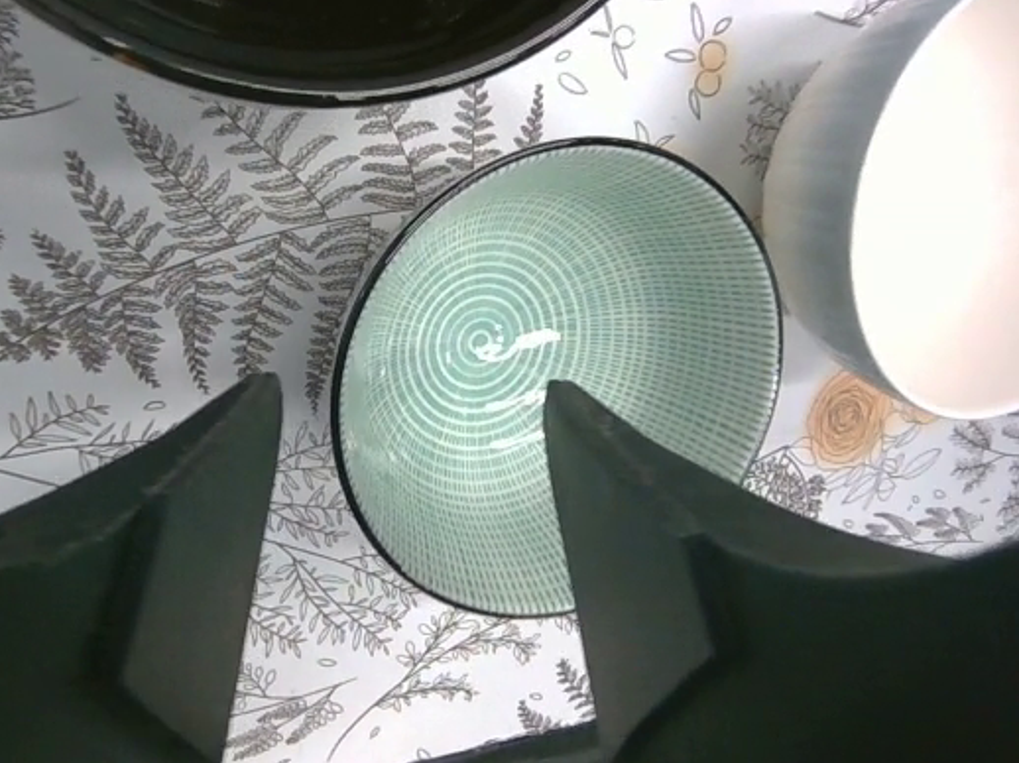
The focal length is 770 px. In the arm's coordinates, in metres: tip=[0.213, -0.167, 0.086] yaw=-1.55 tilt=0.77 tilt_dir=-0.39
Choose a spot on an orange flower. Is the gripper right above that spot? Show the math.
Orange flower: at (850, 410)
Going straight down, the gripper lands at: (324, 326)
Offset right in the picture ~ 0.196 m
Offset up in the picture ~ -0.044 m
Picture right, in the arm's axes = (cos(yaw), sin(yaw)) = (cos(-1.55), sin(-1.55)) = (0.021, -1.000)
Picture up, in the arm's axes = (-sin(yaw), cos(yaw)) = (1.000, 0.021)
Move = offset right * picture right + offset up * picture up = 0.196 * (0.021, -1.000) + (-0.044) * (1.000, 0.021) = (-0.040, -0.197) m
New position = tip + move = (0.213, -0.167) + (-0.040, -0.197) = (0.173, -0.364) m
Distance to move = sqrt((-0.040)**2 + (-0.197)**2) = 0.201 m
Lined up (within 0.02 m)? 0.201 >= 0.02, so no
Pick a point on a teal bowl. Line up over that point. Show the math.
Teal bowl: at (587, 262)
Going straight down, the gripper lands at: (324, 326)
Offset right in the picture ~ 0.065 m
Offset up in the picture ~ 0.019 m
Picture right, in the arm's axes = (cos(yaw), sin(yaw)) = (cos(-1.55), sin(-1.55)) = (0.021, -1.000)
Picture up, in the arm's axes = (-sin(yaw), cos(yaw)) = (1.000, 0.021)
Move = offset right * picture right + offset up * picture up = 0.065 * (0.021, -1.000) + 0.019 * (1.000, 0.021) = (0.020, -0.065) m
New position = tip + move = (0.213, -0.167) + (0.020, -0.065) = (0.233, -0.232) m
Distance to move = sqrt(0.020**2 + (-0.065)**2) = 0.068 m
Lined up before the move (within 0.02 m)? 0.068 >= 0.02, so no
